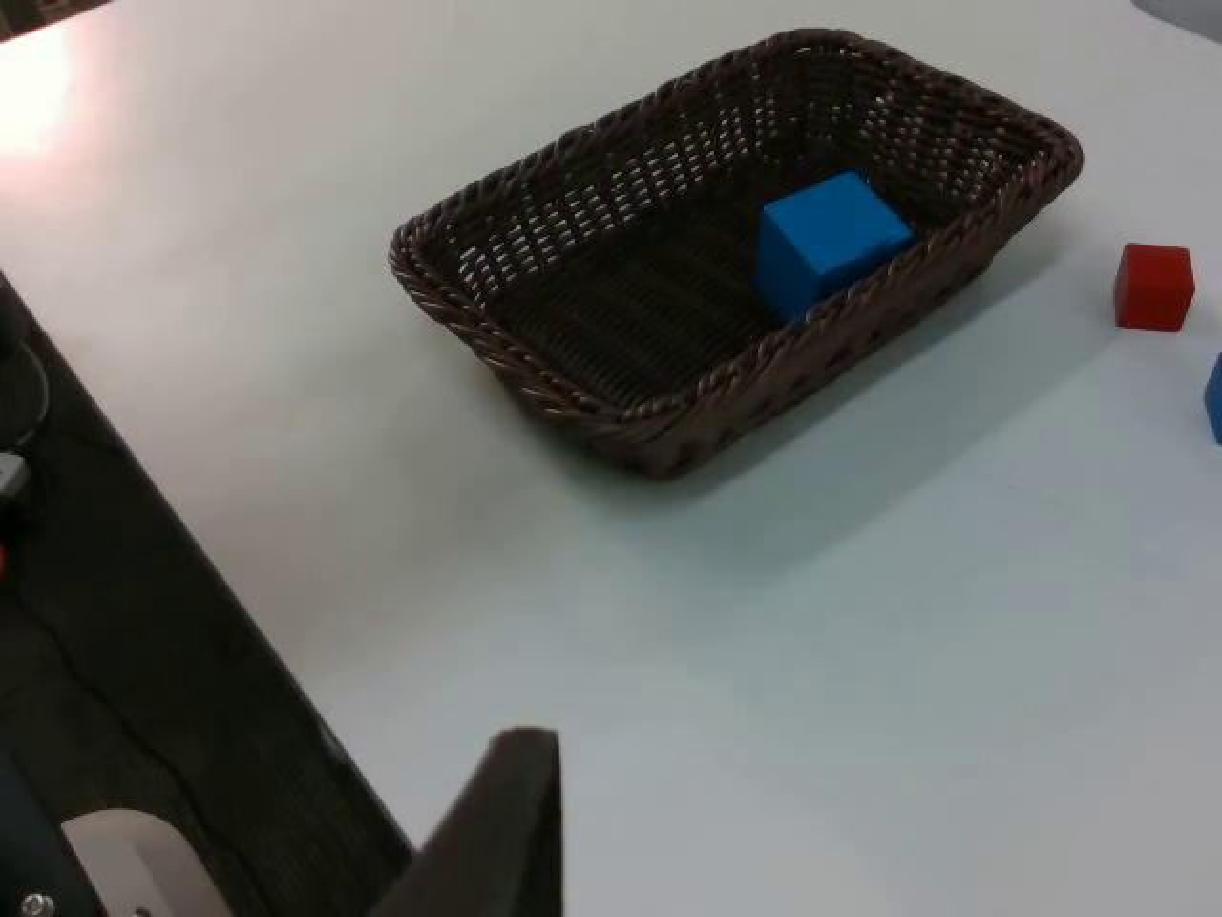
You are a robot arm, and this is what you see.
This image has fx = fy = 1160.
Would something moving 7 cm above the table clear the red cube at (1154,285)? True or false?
True.
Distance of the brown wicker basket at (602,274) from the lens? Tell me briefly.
About 59.9 cm from the camera.
